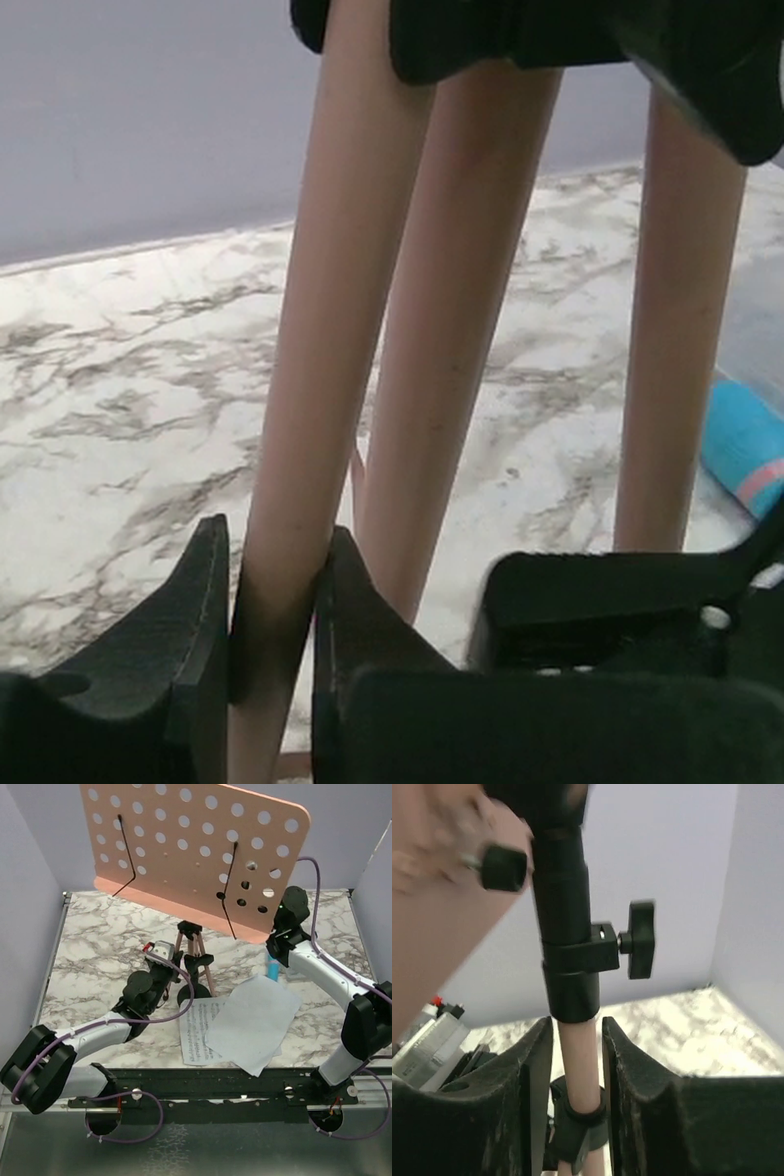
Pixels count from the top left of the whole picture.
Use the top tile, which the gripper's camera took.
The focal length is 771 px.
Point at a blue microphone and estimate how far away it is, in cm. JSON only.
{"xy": [751, 455], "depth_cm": 40.8}
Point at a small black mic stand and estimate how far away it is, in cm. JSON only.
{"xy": [624, 602], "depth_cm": 11.3}
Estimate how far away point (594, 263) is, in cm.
59.2
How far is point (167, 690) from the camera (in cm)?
7.2
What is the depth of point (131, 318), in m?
0.518
